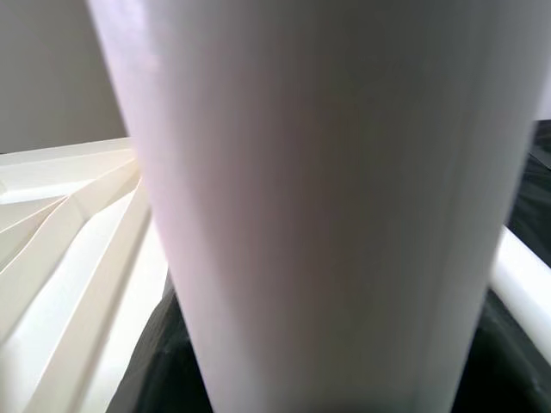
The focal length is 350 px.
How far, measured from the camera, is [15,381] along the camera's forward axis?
0.572 ft

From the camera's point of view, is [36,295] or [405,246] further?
[36,295]

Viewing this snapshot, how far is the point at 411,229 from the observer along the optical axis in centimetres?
5.2

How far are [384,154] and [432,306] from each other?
0.031 metres

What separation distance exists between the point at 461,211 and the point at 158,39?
0.167 feet

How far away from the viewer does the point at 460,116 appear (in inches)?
1.87

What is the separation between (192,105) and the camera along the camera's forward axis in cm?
4.8

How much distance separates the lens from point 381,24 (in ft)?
0.132

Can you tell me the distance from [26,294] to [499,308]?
27.4cm

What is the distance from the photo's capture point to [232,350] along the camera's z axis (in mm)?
63

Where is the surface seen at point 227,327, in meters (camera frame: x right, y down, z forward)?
(-0.009, 0.022, 0.061)

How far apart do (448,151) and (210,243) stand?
0.038 m

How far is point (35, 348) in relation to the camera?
192mm

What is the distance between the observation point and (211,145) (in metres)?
0.049

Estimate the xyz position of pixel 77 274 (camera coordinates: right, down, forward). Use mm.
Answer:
(-146, 52, 254)

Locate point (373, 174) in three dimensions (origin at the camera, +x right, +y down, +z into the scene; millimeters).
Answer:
(13, -4, 47)

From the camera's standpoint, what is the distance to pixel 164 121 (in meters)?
0.051

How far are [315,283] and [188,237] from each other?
22mm

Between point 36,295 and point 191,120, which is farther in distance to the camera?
point 36,295

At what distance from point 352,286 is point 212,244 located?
2.3 cm

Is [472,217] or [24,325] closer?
[472,217]
